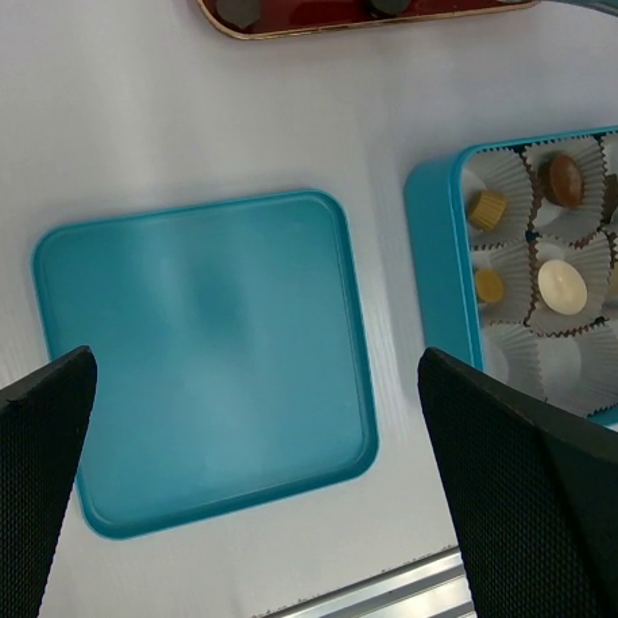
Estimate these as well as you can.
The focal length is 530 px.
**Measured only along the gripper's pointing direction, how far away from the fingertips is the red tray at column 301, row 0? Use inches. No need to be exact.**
About 10 inches along the axis.

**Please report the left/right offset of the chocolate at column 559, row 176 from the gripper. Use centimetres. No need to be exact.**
Approximately 20 centimetres to the right.

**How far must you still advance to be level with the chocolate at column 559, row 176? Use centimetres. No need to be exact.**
20 centimetres in the pointing direction.

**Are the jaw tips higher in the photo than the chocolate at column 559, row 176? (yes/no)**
No.

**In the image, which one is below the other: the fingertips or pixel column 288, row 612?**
In the image, pixel column 288, row 612 is below the fingertips.

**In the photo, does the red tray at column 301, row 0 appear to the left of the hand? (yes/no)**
no

